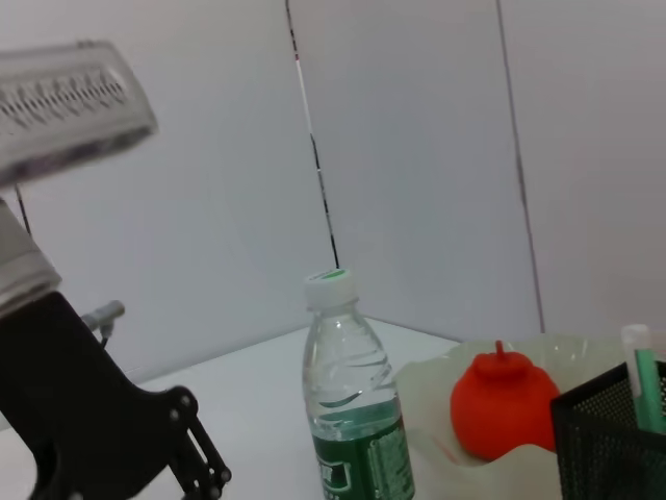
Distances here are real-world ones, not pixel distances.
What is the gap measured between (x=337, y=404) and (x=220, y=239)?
55.2cm

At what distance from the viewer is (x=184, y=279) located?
874 mm

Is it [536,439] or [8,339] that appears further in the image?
[536,439]

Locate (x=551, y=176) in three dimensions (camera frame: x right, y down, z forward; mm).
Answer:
(190, -67, 571)

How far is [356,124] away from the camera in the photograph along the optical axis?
833mm

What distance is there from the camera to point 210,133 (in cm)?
87.4

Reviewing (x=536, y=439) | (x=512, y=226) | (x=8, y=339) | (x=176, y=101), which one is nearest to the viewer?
(x=8, y=339)

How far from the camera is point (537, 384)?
1.534 feet

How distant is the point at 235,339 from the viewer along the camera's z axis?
0.912m

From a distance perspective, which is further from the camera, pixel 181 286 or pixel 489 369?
pixel 181 286

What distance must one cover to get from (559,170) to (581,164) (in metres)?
0.025

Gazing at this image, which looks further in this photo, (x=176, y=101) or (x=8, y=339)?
(x=176, y=101)

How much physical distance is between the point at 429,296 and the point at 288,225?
258 mm

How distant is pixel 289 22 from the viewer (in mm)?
912

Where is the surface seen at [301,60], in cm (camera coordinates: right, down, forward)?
(-5.6, -27.6, 91.7)

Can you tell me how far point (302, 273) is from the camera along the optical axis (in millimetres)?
953

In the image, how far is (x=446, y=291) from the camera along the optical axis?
2.469ft

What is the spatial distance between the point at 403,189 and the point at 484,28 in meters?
0.233

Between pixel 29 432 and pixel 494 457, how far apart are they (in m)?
0.321

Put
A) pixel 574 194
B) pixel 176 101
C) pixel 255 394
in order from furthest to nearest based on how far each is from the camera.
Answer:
pixel 176 101
pixel 255 394
pixel 574 194

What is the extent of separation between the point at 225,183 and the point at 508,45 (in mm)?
454

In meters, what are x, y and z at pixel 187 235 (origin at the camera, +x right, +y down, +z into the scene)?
(-0.210, -0.021, 0.872)

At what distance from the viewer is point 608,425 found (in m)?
0.286
